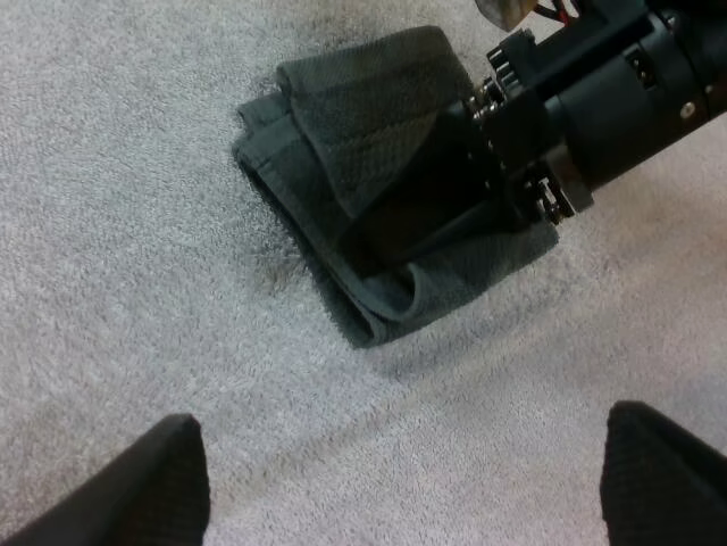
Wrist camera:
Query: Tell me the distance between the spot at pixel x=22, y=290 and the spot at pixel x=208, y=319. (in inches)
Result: That's roughly 2.9 in.
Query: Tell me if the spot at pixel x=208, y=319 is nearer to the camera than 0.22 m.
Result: no
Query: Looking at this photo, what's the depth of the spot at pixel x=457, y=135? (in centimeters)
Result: It's 24.0 cm away.
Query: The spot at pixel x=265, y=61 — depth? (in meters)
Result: It's roughly 0.363 m from the lens.
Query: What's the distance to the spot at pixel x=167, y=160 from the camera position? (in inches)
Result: Depth: 12.7 in.
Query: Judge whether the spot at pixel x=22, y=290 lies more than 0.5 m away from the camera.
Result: no
